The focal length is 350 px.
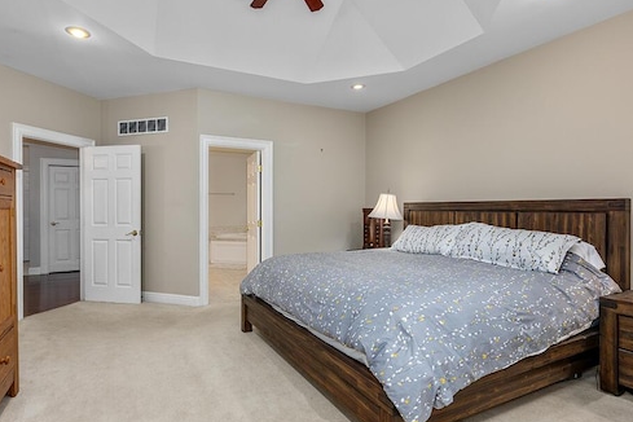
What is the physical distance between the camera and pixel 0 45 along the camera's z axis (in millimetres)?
2961

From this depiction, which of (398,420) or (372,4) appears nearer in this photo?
(398,420)

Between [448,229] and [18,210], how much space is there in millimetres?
4394

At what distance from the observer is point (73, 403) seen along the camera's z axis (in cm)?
197

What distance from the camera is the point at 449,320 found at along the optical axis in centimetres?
174

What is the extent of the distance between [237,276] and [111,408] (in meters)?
4.16

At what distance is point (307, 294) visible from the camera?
2.27m

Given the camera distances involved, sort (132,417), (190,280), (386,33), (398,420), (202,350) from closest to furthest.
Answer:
(398,420)
(132,417)
(202,350)
(386,33)
(190,280)

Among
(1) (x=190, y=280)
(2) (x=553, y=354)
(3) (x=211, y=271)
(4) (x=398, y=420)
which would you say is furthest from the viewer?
(3) (x=211, y=271)

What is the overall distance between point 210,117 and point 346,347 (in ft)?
10.9

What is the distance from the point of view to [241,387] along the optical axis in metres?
2.26

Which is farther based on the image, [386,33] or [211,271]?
[211,271]

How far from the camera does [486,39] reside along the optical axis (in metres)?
3.20

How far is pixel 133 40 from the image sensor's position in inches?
117

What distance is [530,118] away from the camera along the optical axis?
136 inches

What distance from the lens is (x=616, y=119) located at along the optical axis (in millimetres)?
2932

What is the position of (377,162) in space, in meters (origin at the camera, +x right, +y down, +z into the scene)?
(0.86, -0.70, 5.27)

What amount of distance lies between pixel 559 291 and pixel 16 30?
14.6 ft

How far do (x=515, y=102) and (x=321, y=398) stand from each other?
316 centimetres

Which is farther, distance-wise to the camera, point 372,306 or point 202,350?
point 202,350

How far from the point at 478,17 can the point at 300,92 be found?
2093 mm

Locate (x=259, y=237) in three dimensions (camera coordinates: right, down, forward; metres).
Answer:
(-0.78, 0.36, 4.67)

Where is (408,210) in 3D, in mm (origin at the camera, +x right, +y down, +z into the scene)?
(1126, -1, 4573)
